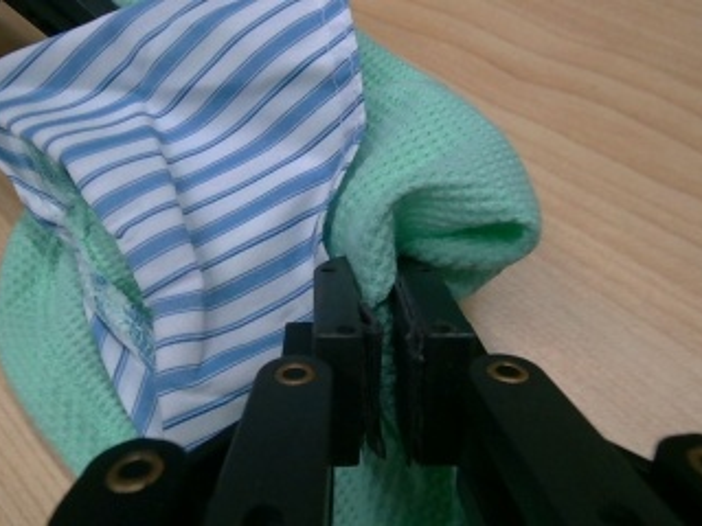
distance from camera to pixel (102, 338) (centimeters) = 10.1
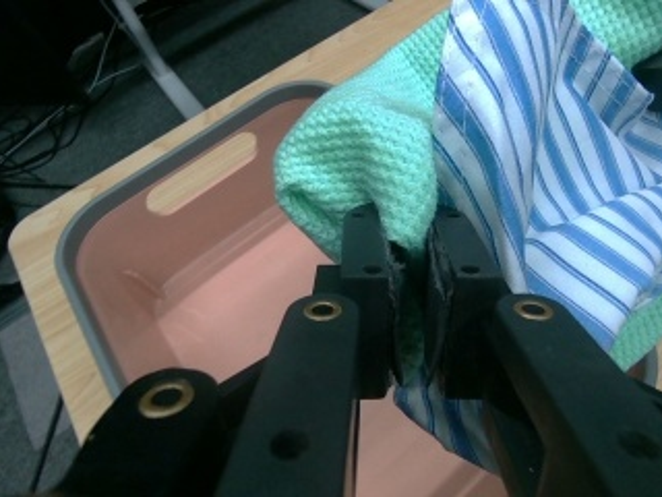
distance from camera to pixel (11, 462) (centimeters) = 106.3
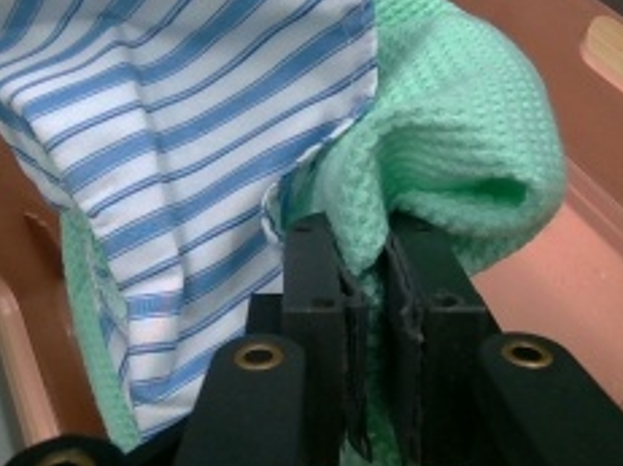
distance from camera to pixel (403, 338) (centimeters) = 7.9
